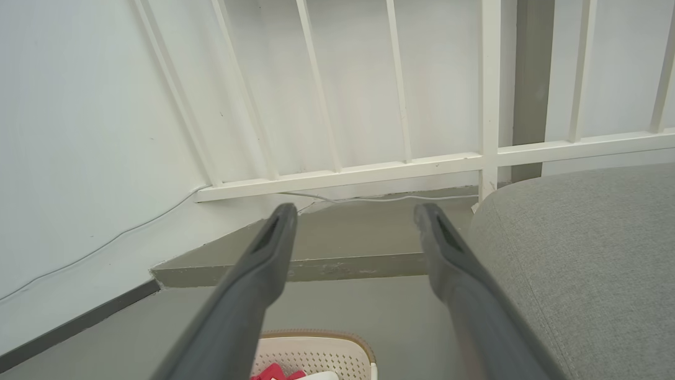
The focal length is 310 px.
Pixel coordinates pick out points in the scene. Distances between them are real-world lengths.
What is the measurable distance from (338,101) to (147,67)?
1.827ft

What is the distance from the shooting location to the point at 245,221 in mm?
1102

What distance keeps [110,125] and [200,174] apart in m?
0.27

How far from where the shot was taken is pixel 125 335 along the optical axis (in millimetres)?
833

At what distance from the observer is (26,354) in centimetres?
82.3

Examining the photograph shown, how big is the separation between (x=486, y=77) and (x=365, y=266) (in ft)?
1.80

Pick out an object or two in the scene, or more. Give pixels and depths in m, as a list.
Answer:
- basket (322, 353): 0.551 m

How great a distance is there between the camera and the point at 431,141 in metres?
1.02

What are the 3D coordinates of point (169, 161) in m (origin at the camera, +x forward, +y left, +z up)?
(0.909, 0.496, 0.086)

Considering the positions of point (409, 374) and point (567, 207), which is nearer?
point (567, 207)

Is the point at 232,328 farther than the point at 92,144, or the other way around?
the point at 92,144

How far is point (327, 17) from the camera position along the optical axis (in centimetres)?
90.9

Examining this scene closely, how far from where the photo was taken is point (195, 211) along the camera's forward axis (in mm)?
991

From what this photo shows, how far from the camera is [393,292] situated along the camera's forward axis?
2.493ft

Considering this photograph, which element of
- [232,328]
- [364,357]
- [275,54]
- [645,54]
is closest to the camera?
[232,328]

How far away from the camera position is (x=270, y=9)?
35.91 inches

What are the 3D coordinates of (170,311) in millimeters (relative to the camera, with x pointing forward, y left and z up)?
(881, 479, -349)

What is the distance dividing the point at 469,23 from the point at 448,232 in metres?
0.97
